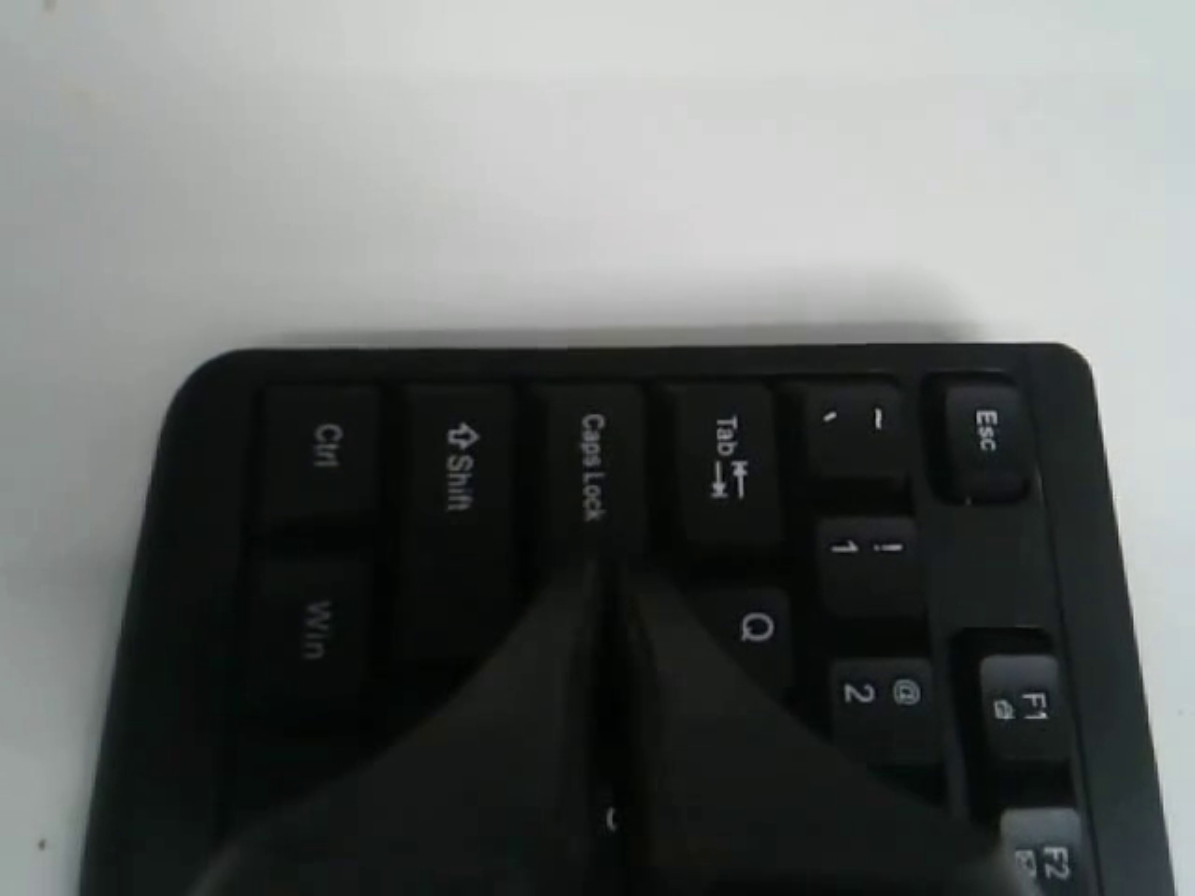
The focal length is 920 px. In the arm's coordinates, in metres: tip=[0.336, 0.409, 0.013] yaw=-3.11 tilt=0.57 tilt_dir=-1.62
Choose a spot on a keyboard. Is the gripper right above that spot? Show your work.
Keyboard: pixel (882, 521)
Spot straight below the gripper: (593, 658)
Offset right in the image ≈ 0.039 m
Offset up in the image ≈ 0.020 m
Image right, in the arm's axes = (cos(yaw), sin(yaw)) = (cos(-3.11), sin(-3.11)) = (-1.000, -0.032)
Image up, in the arm's axes = (-sin(yaw), cos(yaw)) = (0.032, -1.000)
Move = offset right × image right + offset up × image up = 0.039 × (-1.000, -0.032) + 0.020 × (0.032, -1.000) = (-0.038, -0.021) m
Target = tip + move = (0.336, 0.409) + (-0.038, -0.021) = (0.298, 0.388) m
Distance to move = √((-0.038)² + (-0.021)²) = 0.043 m
Lined up (within 0.02 m)? 0.043 ≥ 0.02, so no
